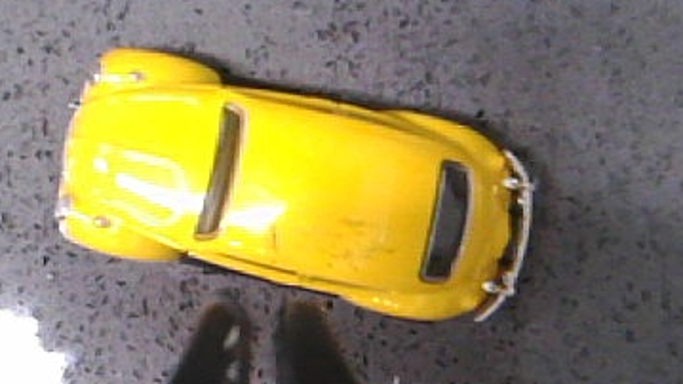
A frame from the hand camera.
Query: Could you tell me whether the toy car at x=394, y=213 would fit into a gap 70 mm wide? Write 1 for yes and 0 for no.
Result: 1
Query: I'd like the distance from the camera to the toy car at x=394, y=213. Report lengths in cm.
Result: 19.7
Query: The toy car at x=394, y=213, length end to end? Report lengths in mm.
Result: 112
